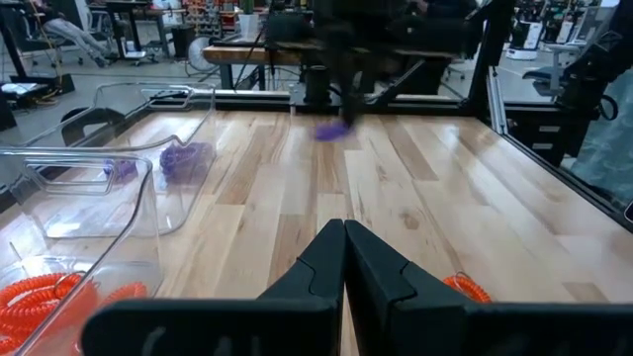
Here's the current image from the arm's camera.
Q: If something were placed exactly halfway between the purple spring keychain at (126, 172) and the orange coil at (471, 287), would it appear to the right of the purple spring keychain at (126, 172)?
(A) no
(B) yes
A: (B) yes
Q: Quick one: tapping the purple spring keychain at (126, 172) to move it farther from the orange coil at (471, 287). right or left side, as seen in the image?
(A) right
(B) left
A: (A) right
